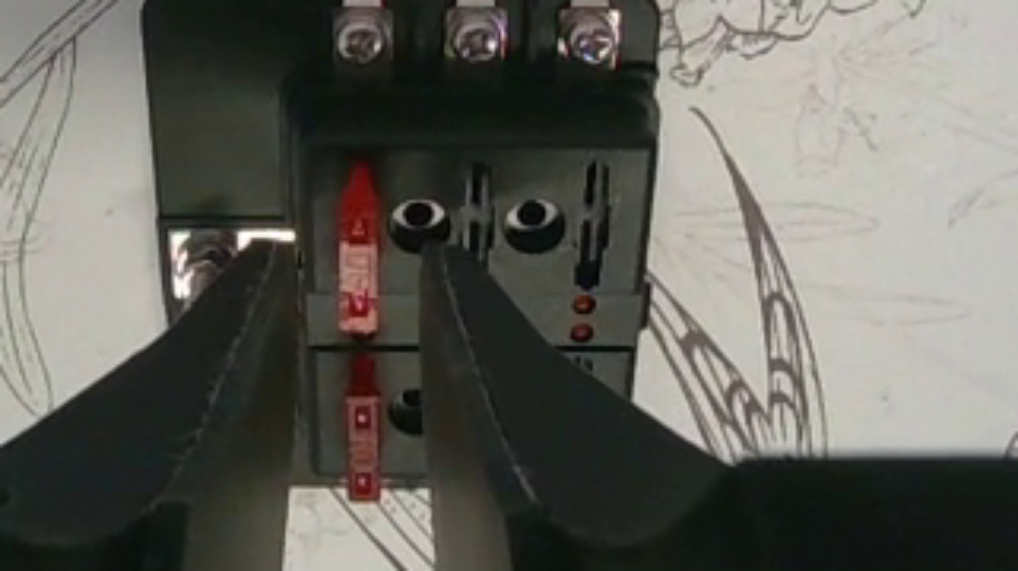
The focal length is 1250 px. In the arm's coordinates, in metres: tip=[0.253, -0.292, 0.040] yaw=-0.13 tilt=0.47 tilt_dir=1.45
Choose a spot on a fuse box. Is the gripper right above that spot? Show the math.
Fuse box: pixel (448, 128)
Going straight down, the gripper lands at: (322, 203)
Gap right in the picture ≈ 0.017 m
Gap up in the picture ≈ 0.009 m
Picture right, in the arm's axes = (cos(yaw), sin(yaw)) = (cos(-0.13), sin(-0.13)) = (0.992, -0.130)
Picture up, in the arm's axes = (-sin(yaw), cos(yaw)) = (0.130, 0.992)
Move = gap right · picture right + gap up · picture up = 0.017 · (0.992, -0.130) + 0.009 · (0.130, 0.992) = (0.018, 0.007) m
New position = tip + move = (0.253, -0.292) + (0.018, 0.007) = (0.271, -0.285) m
Length of the move = √(0.018² + 0.007²) = 0.019 m
Lined up (within 0.02 m)? 0.019 < 0.02, so yes
